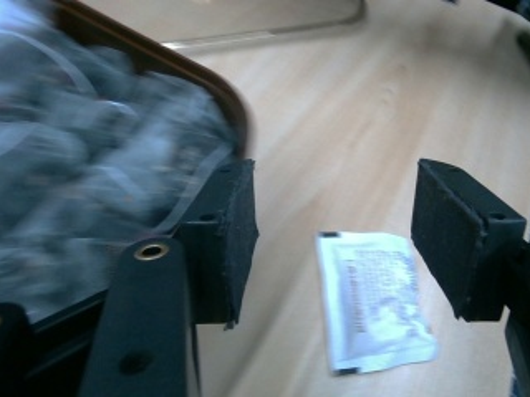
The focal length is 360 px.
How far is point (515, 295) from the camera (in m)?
0.074
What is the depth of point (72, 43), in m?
0.162
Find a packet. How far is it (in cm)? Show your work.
Position in the image: (380, 338)
Endpoints: (370, 233), (384, 368)
Span in pixels = √((384 − 370)² + (368 − 233)²) = 136 px
Actual span ≈ 6.7 cm
Depth = focal length × actual span / span in pixels = 360 × 6.7 / 136 = 17.7 cm
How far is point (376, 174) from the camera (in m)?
0.222
